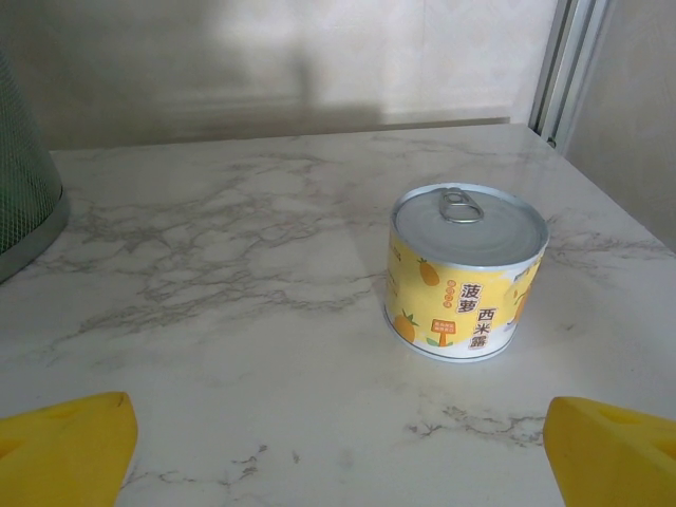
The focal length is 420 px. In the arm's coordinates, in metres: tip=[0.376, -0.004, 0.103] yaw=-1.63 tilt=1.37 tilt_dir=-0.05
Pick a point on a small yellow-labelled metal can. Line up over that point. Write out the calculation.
Small yellow-labelled metal can: pixel (469, 274)
Spot straight below the gripper: below the picture
Error right in the picture ≈ 0.054 m
Error up in the picture ≈ 0.085 m
Picture right, in the arm's axes = (cos(yaw), sin(yaw)) = (cos(-1.63), sin(-1.63)) = (-0.059, -0.998)
Picture up, in the arm's axes = (-sin(yaw), cos(yaw)) = (0.998, -0.059)
Move = error right × picture right + error up × picture up = 0.054 × (-0.059, -0.998) + 0.085 × (0.998, -0.059) = (0.082, -0.059) m
Goal = tip + move = (0.376, -0.004) + (0.082, -0.059) = (0.458, -0.063) m
Distance to move = √(0.082² + (-0.059)²) = 0.101 m
Lined up to begin with (within 0.02 m)? 0.101 ≥ 0.02, so no
